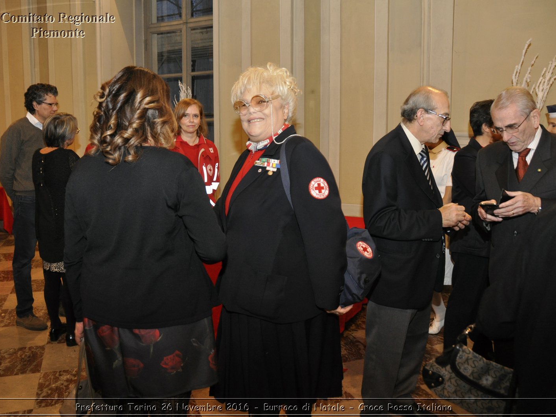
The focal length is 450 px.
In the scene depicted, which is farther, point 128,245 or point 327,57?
point 327,57

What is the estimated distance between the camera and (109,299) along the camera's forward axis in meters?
1.59

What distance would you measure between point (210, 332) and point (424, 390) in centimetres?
169

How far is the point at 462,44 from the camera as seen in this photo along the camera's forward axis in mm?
4451

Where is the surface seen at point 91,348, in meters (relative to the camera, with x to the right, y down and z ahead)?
(-0.69, 0.52, 1.67)

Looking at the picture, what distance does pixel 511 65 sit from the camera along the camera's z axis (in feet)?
14.3

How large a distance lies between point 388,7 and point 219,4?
209 cm

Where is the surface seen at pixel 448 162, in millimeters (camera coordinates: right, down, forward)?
(1344, -359, 3626)

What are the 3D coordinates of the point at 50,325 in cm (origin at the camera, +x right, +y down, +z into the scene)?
(-195, 100, 382)

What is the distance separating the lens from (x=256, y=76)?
6.19 ft

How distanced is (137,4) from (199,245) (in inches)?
245

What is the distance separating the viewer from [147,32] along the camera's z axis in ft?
22.3

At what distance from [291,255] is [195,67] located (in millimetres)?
5246

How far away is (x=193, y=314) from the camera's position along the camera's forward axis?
167 centimetres

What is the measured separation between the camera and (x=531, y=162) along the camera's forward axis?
6.60ft

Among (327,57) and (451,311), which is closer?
(451,311)

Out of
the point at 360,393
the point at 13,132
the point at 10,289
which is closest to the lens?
the point at 360,393

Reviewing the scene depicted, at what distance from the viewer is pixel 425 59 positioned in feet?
14.6

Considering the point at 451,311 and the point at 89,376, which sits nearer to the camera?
the point at 89,376

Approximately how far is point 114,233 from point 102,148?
0.96 feet

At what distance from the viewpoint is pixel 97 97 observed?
5.15 ft

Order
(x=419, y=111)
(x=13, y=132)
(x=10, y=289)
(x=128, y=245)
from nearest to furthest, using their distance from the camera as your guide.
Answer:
(x=128, y=245) → (x=419, y=111) → (x=13, y=132) → (x=10, y=289)

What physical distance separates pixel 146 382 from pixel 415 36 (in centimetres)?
416
